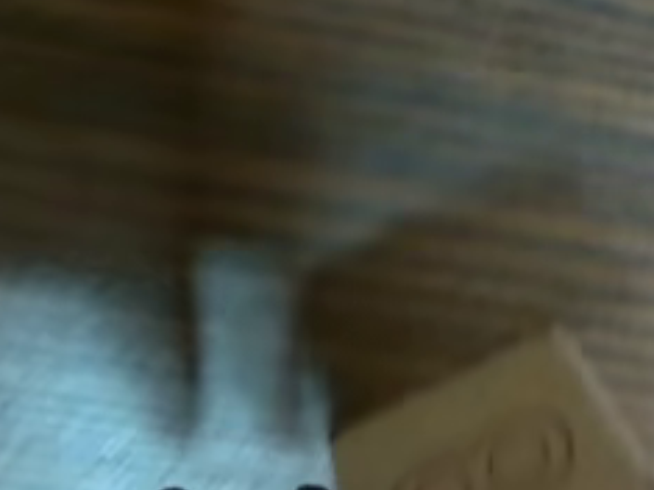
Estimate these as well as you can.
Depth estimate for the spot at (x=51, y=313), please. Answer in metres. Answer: around 0.095m
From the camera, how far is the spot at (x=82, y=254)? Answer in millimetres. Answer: around 92mm
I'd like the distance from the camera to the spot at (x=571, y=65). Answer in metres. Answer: around 0.089m
